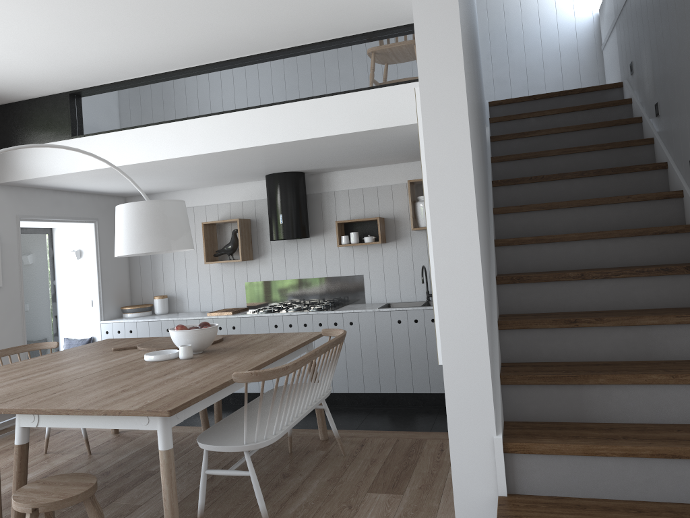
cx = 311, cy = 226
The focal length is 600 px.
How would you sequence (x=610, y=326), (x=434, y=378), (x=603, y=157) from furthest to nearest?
(x=434, y=378) → (x=603, y=157) → (x=610, y=326)

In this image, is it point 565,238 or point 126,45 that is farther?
point 126,45

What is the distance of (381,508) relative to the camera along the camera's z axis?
9.93 ft

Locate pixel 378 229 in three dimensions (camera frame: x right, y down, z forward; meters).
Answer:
(0.67, 0.03, 5.85)

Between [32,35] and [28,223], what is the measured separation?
2.61m

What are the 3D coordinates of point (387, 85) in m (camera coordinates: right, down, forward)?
(0.54, -0.99, 4.16)

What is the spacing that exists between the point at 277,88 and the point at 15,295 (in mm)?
3101

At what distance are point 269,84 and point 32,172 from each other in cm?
228

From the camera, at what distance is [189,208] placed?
682 cm

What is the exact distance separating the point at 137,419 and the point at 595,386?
1.87 meters

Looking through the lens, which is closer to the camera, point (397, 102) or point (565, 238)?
point (565, 238)

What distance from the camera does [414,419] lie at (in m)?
4.98

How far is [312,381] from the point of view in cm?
330

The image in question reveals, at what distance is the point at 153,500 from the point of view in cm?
336

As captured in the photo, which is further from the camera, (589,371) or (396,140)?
(396,140)

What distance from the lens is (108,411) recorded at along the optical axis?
2446mm

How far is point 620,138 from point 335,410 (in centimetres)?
327

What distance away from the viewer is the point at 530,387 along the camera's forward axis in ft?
8.06

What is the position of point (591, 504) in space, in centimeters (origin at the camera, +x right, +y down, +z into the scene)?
(99, 97, 208)

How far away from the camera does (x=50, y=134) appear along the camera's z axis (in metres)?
5.11

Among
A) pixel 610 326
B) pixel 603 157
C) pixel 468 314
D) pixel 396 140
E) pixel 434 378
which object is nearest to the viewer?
pixel 468 314

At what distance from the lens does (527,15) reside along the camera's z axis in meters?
5.67

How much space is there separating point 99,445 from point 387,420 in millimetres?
2301
